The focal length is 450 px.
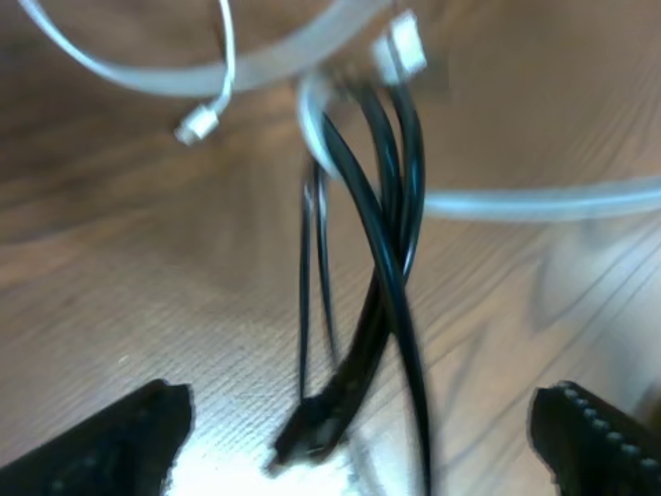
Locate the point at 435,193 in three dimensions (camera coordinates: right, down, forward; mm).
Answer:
(74, -38, 308)

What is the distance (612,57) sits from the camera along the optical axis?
1.351 ft

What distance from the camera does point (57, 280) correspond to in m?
0.215

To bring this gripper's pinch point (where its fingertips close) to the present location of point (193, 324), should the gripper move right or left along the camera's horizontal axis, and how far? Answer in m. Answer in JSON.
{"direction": "left", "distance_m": 0.076}

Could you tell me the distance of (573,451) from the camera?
80 mm

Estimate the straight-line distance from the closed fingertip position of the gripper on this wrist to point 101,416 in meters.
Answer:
0.048

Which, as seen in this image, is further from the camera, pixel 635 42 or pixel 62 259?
pixel 635 42

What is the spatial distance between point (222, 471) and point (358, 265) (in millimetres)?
135

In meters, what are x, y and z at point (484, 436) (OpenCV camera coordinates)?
(0.107, 0.131, 0.304)

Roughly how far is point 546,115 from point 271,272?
0.890 ft

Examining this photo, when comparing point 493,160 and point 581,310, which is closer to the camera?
point 493,160

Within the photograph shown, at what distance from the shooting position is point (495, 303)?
0.319 metres

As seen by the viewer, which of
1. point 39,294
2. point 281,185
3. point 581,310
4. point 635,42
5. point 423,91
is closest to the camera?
point 39,294

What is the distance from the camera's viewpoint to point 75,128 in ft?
0.738

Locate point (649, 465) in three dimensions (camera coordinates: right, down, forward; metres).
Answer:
(0.045, 0.031, 0.060)

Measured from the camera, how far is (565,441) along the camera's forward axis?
0.276ft

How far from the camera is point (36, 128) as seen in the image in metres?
0.219

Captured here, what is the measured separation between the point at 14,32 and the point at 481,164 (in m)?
0.285

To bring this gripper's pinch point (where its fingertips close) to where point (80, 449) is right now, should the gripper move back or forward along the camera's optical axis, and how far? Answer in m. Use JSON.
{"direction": "back", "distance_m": 0.027}

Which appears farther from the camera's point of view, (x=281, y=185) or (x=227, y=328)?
(x=281, y=185)

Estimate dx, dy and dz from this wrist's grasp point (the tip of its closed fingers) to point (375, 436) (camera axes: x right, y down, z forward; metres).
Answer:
(0.021, 0.081, 0.175)

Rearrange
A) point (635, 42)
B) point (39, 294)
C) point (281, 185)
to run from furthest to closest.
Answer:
1. point (635, 42)
2. point (281, 185)
3. point (39, 294)

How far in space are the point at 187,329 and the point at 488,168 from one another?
23.8 cm

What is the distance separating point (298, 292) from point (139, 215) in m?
0.093

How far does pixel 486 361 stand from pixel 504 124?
18.3 cm

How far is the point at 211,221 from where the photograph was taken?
9.68 inches

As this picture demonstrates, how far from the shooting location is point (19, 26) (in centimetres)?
22.1
